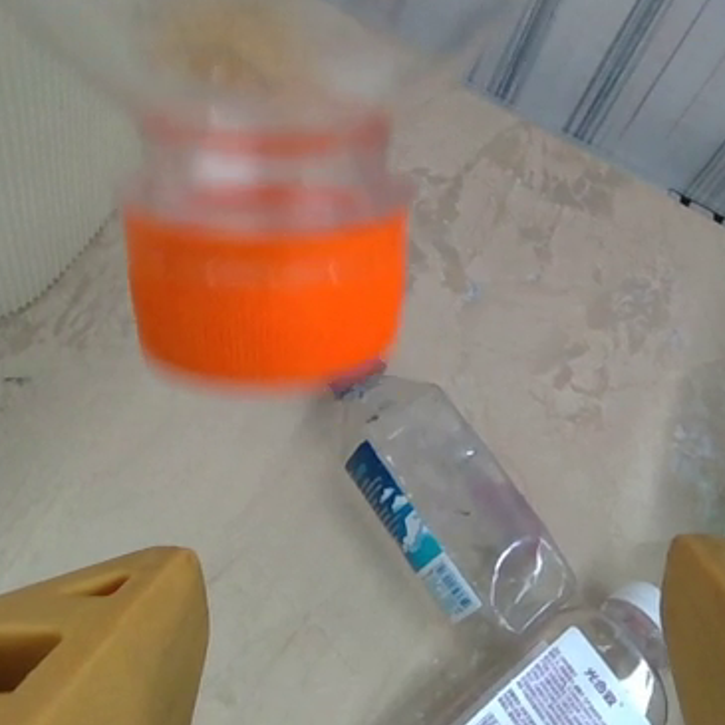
Q: Moving sideways at a steady speed, the white printed label at pixel (563, 718) would exit the picture quickest by heading which way, right or left?
(a) left (b) right
A: b
Q: In which direction, leftward or rightward from the camera, would a sideways sweep of the bottle at pixel (432, 479) bring it into contact with the white printed label at pixel (563, 718)?
(a) rightward (b) leftward
A: a
